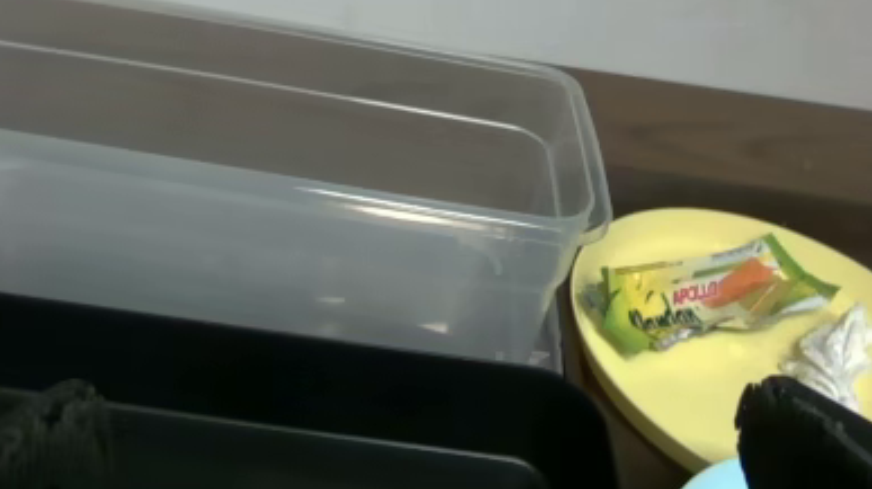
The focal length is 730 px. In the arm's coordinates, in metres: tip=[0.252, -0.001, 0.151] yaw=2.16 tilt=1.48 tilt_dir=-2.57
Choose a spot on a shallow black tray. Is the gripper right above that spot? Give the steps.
Shallow black tray: at (314, 449)
Where the gripper would land: below the picture
Offset right in the picture ≈ -0.015 m
Offset up in the picture ≈ 0.113 m
Picture right, in the arm's axes = (cos(yaw), sin(yaw)) = (cos(2.16), sin(2.16)) = (-0.556, 0.831)
Picture up, in the arm's axes = (-sin(yaw), cos(yaw)) = (-0.831, -0.556)
Move = offset right × picture right + offset up × picture up = -0.015 × (-0.556, 0.831) + 0.113 × (-0.831, -0.556) = (-0.086, -0.075) m
New position = tip + move = (0.252, -0.001) + (-0.086, -0.075) = (0.166, -0.076) m
Distance to move = √((-0.086)² + (-0.075)²) = 0.114 m
Lined up (within 0.02 m)? 0.114 ≥ 0.02, so no
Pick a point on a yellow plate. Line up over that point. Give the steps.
Yellow plate: at (674, 386)
Where the gripper would land: below the picture
Offset right in the picture ≈ 0.139 m
Offset up in the picture ≈ 0.162 m
Picture right, in the arm's axes = (cos(yaw), sin(yaw)) = (cos(2.16), sin(2.16)) = (-0.556, 0.831)
Picture up, in the arm's axes = (-sin(yaw), cos(yaw)) = (-0.831, -0.556)
Move = offset right × picture right + offset up × picture up = 0.139 × (-0.556, 0.831) + 0.162 × (-0.831, -0.556) = (-0.212, 0.025) m
New position = tip + move = (0.252, -0.001) + (-0.212, 0.025) = (0.040, 0.024) m
Distance to move = √((-0.212)² + 0.025²) = 0.213 m
Lined up before moving (within 0.02 m)? 0.213 ≥ 0.02, so no
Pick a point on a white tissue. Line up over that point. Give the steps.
White tissue: at (830, 361)
Where the gripper would land: below the picture
Offset right in the picture ≈ 0.216 m
Offset up in the picture ≈ 0.176 m
Picture right, in the arm's axes = (cos(yaw), sin(yaw)) = (cos(2.16), sin(2.16)) = (-0.556, 0.831)
Picture up, in the arm's axes = (-sin(yaw), cos(yaw)) = (-0.831, -0.556)
Move = offset right × picture right + offset up × picture up = 0.216 × (-0.556, 0.831) + 0.176 × (-0.831, -0.556) = (-0.266, 0.082) m
New position = tip + move = (0.252, -0.001) + (-0.266, 0.082) = (-0.014, 0.081) m
Distance to move = √((-0.266)² + 0.082²) = 0.278 m
Lined up before moving (within 0.02 m)? 0.278 ≥ 0.02, so no
